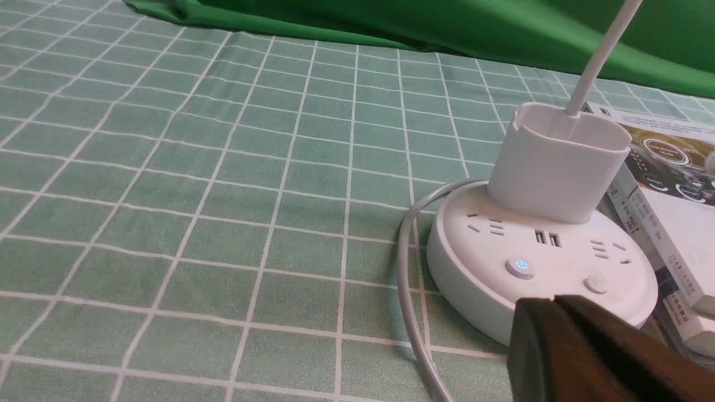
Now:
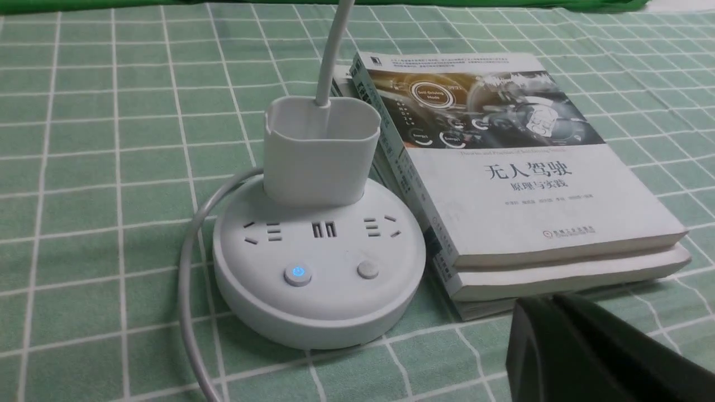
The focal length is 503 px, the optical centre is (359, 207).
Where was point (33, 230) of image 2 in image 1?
[279, 184]
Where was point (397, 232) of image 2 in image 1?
[628, 261]
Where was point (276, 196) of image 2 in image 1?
[501, 197]
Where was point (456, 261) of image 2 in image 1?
[698, 302]
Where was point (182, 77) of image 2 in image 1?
[410, 102]
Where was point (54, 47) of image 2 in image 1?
[310, 63]
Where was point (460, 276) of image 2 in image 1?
[700, 319]
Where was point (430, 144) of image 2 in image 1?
[666, 190]
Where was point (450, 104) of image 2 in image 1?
[686, 163]
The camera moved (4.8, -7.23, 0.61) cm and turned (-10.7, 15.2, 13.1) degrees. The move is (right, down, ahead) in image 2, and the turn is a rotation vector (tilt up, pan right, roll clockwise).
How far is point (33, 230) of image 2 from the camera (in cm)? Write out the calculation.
Match in image 1: (279, 184)
Lens distortion: small
With the camera's turn undone = (279, 184) rotated by (10.7, -15.2, -13.1) degrees = (114, 120)
Shift in y = 120 − 230 = -110 px
Pixels from centre = 120 − 207 = -87 px
Depth = (focal length × move down − pixels from centre × move ahead) ÷ shift = (503 × (-7.23) − (-87) × 0.61) ÷ (-110) = (-3636.69 − (-53.07)) ÷ (-110) = -3583.62 ÷ (-110) = 32.6 cm
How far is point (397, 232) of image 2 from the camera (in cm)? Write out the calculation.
Match in image 1: (628, 261)
Lens distortion: small
With the camera's turn undone = (628, 261) rotated by (10.7, -15.2, -13.1) degrees = (471, 124)
Shift in y = 124 − 232 = -108 px
Pixels from centre = 124 − 207 = -83 px
Depth = (focal length × move down − pixels from centre × move ahead) ÷ shift = (503 × (-7.23) − (-83) × 0.61) ÷ (-108) = (-3636.69 − (-50.63)) ÷ (-108) = -3586.06 ÷ (-108) = 33.2 cm
